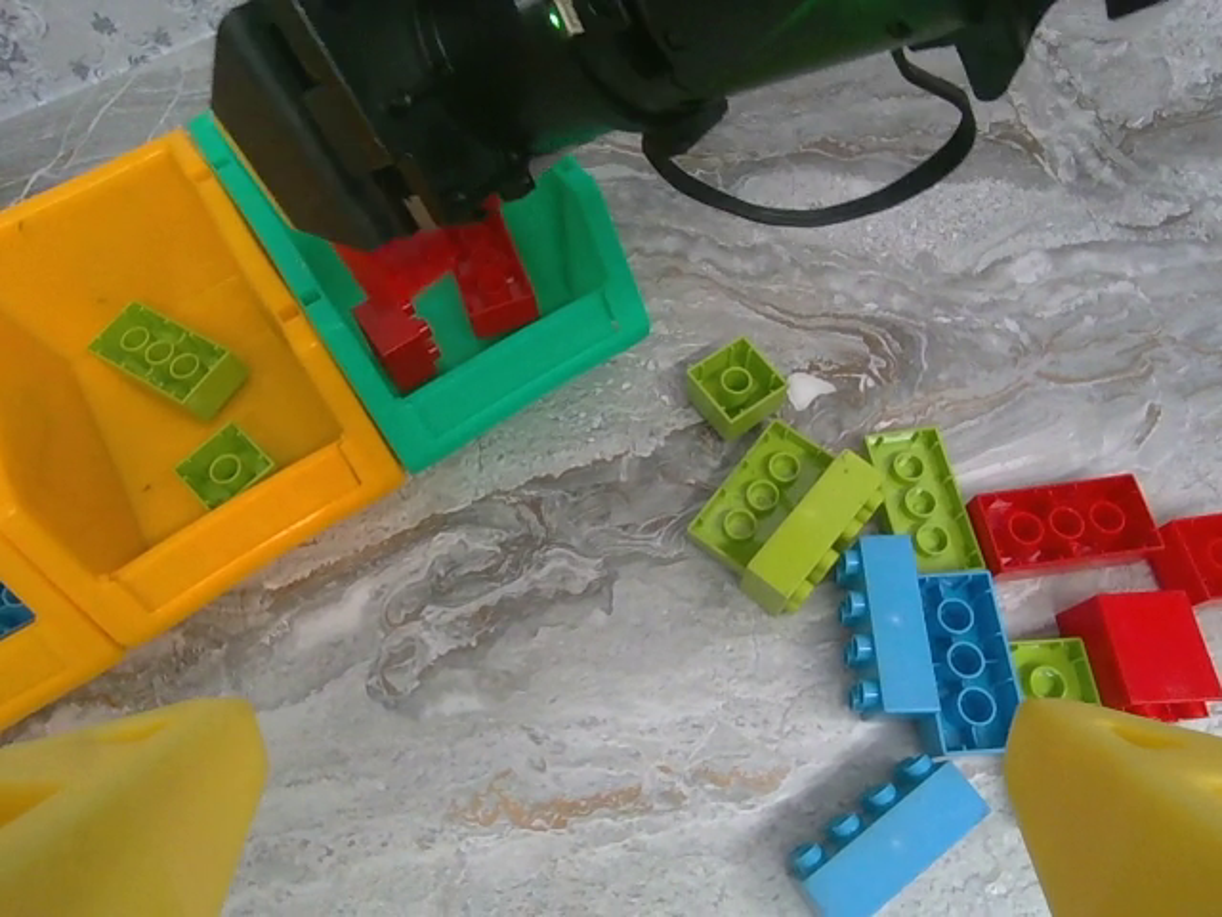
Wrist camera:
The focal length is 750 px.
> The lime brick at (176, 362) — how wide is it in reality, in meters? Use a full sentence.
Side to side, the width of the lime brick at (176, 362) is about 0.032 m.
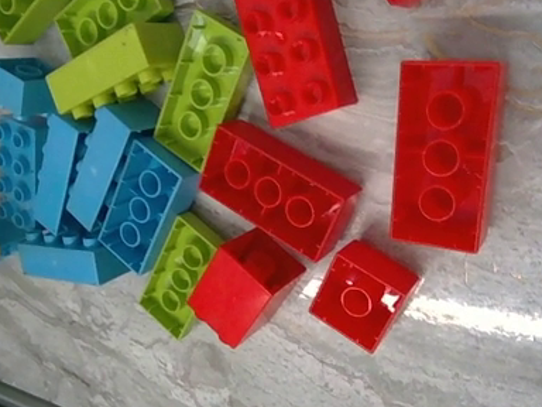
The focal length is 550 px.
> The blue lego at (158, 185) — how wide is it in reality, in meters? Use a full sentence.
Side to side, the width of the blue lego at (158, 185) is about 0.034 m.
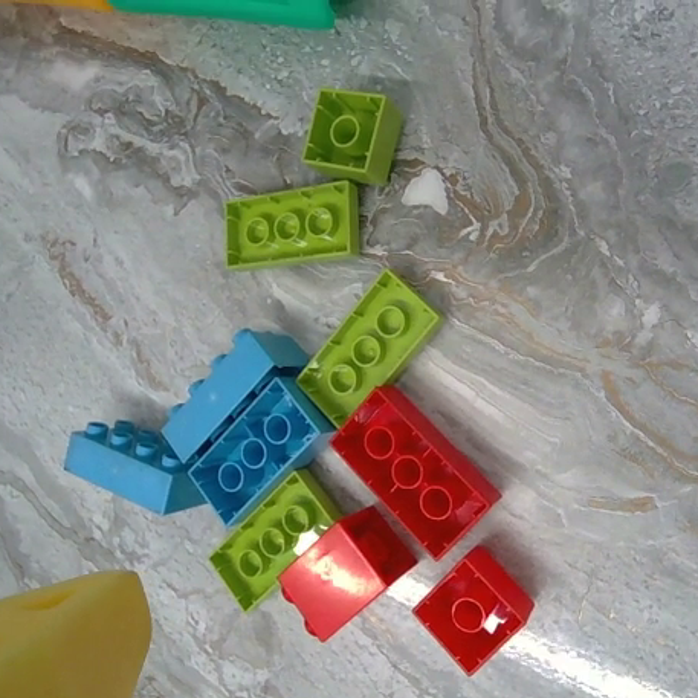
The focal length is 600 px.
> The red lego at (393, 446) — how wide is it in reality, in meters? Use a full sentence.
Side to side, the width of the red lego at (393, 446) is about 0.035 m.
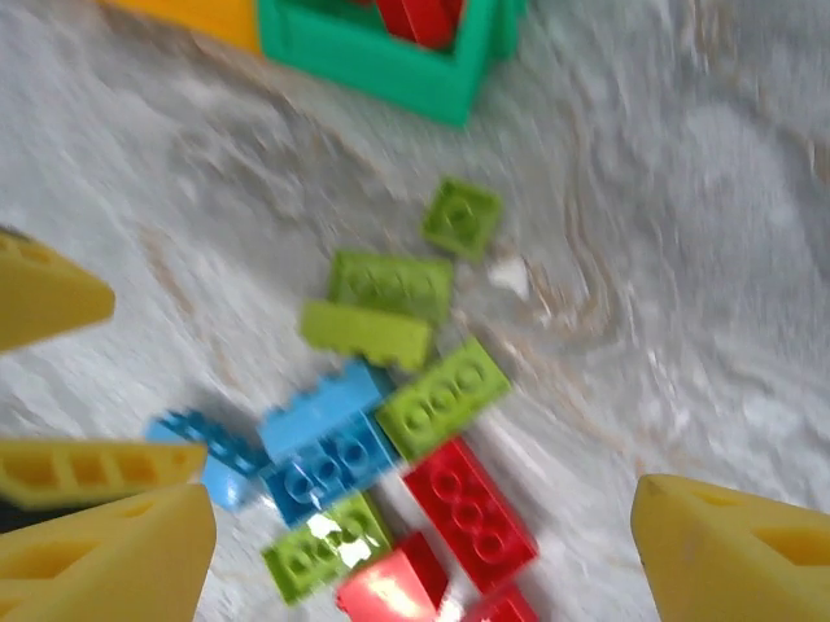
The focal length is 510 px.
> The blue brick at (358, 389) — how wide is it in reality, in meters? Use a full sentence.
Side to side, the width of the blue brick at (358, 389) is about 0.020 m.
